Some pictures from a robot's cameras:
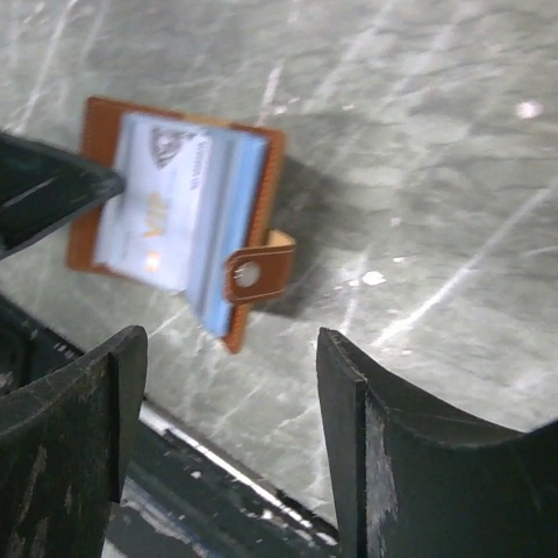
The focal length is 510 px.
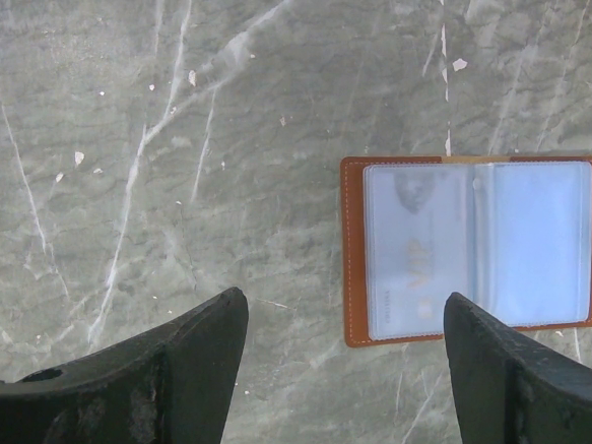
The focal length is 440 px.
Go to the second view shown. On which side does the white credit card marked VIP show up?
right
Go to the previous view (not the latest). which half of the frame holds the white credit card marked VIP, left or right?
left
